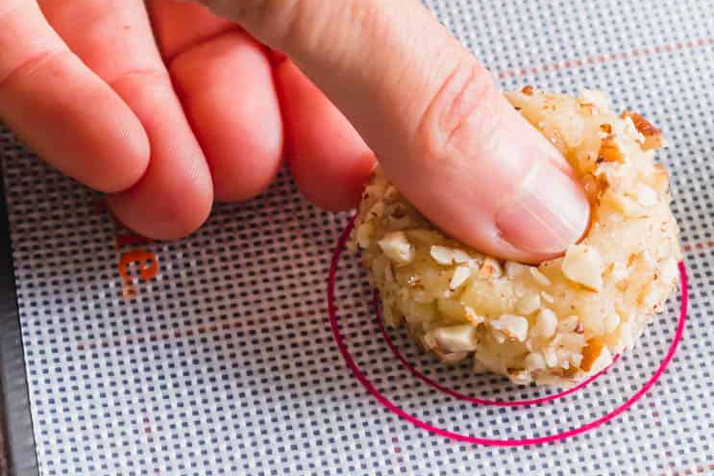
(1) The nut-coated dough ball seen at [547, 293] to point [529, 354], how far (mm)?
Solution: 9
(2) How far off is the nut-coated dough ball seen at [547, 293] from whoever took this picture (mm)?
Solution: 309
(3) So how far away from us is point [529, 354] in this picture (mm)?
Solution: 310
